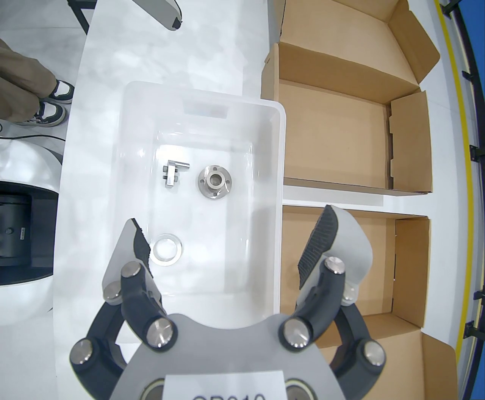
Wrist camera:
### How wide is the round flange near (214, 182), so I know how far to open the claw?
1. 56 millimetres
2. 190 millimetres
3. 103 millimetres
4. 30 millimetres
1

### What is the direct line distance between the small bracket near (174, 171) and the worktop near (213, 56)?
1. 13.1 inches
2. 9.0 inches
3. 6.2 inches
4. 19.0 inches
2

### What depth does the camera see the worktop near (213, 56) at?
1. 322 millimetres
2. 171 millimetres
1

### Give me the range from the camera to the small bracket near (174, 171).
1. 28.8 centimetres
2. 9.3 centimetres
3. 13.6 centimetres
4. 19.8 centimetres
1

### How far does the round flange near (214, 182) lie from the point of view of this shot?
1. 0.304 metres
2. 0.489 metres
1

